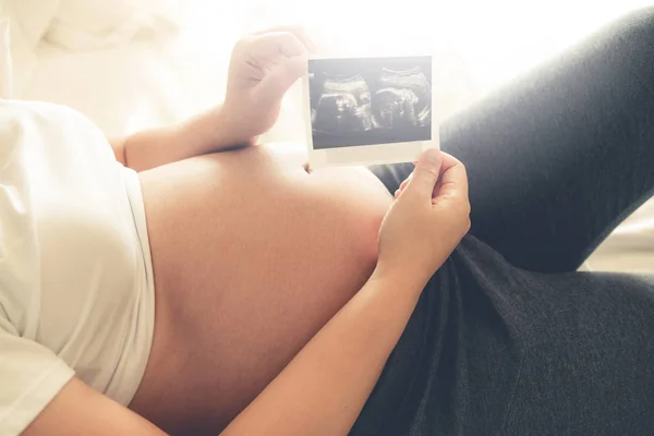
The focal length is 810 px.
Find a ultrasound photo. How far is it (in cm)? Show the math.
Pixel: (370, 100)
Opposite edges: (311, 105), (431, 96)
Size in pixels = √((431 - 311)² + (105 - 96)²) = 120 px
Actual size ≈ 9.5 cm
Distance = focal length × actual size / size in pixels = 810 × 9.5 / 120 = 64.1 cm
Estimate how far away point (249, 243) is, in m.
0.63
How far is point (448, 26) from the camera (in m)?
0.93
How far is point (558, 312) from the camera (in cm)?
61.8
